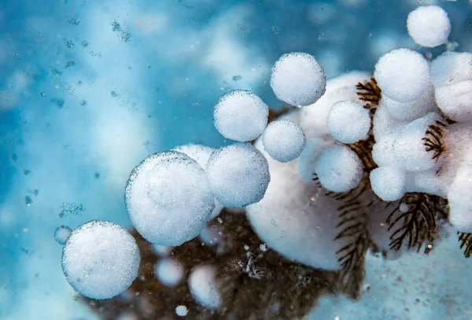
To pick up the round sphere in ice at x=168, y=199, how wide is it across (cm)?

~3.0 centimetres.

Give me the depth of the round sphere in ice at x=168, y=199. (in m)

~0.215 metres.

